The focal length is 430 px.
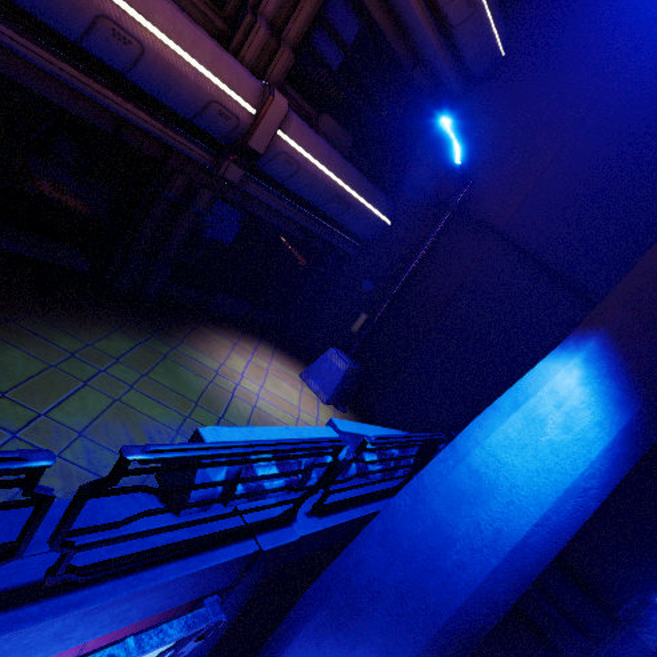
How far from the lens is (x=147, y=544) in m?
3.78

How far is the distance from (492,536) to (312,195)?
7208mm

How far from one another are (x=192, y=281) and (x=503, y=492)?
7839 millimetres

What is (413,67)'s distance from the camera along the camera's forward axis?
32.9 ft

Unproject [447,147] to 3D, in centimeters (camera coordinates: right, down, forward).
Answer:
(298, -453, 1054)

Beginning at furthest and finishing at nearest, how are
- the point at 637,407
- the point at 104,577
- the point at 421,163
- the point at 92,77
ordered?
the point at 421,163, the point at 92,77, the point at 637,407, the point at 104,577

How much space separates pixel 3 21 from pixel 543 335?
420 inches

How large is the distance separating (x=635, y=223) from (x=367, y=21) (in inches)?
284

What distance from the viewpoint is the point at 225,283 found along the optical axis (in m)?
10.6

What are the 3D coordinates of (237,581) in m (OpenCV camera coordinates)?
(-0.94, 2.67, 4.54)

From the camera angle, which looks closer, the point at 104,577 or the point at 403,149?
the point at 104,577

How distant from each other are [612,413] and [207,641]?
5418 mm

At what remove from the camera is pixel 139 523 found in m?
4.29

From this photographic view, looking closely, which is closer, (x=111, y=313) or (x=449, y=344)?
(x=111, y=313)

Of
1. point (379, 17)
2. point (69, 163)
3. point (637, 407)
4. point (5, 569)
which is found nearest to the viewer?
point (5, 569)

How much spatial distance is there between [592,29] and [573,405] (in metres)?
8.80

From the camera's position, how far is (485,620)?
4105mm

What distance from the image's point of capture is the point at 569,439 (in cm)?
473

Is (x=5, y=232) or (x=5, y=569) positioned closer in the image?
(x=5, y=569)

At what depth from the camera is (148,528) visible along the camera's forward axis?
169 inches

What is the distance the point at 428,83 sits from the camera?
10.3m

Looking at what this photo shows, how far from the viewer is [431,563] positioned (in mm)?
4308

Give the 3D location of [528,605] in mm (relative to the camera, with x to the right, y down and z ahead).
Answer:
(4095, 5657, 8550)
